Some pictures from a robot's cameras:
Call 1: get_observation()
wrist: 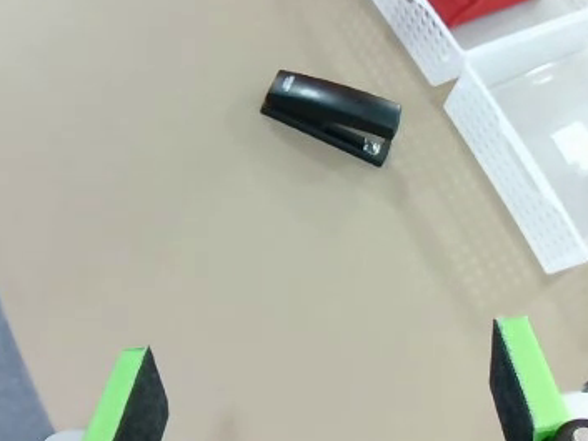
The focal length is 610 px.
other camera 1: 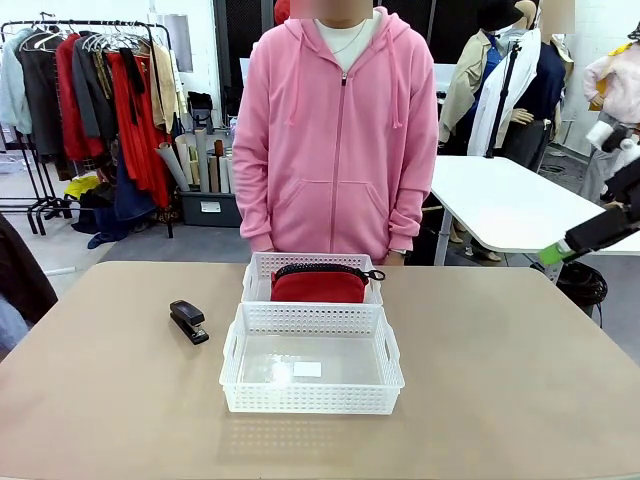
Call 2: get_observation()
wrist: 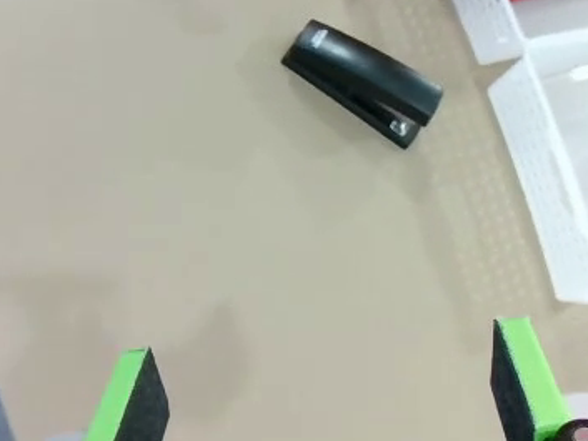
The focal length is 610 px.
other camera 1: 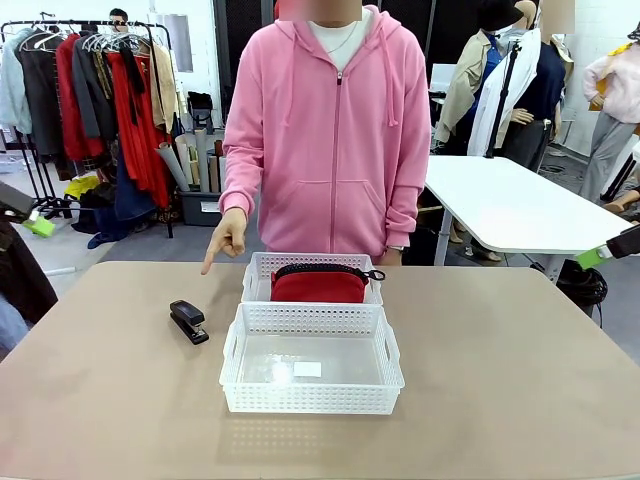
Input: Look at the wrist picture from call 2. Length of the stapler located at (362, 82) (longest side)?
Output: 11.1 centimeters
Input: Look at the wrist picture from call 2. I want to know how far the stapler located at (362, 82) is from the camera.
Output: 42.2 centimeters
